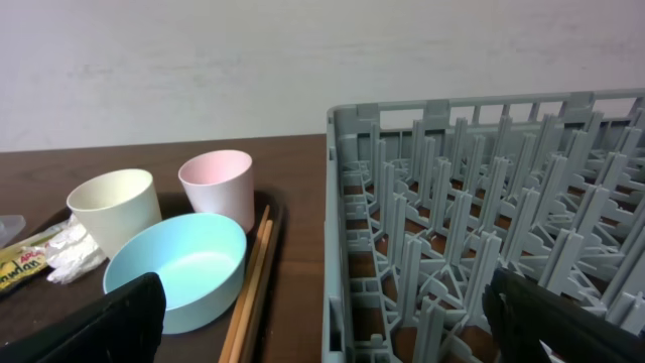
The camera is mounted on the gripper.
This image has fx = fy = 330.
The side of the gripper that the light-blue bowl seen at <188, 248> is on is the left.
Along where the gripper points, the separation between its tips and the white cup seen at <113, 220> is 0.185 m.
Lining my fingers up with the grey rack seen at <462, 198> takes a sideways move of 0.116 m right.
The side-to-side move that centers the gripper on the pink cup seen at <207, 171> is 0.129 m left.
Lining my fingers up with the white cup seen at <113, 220> takes a sideways move of 0.192 m left.
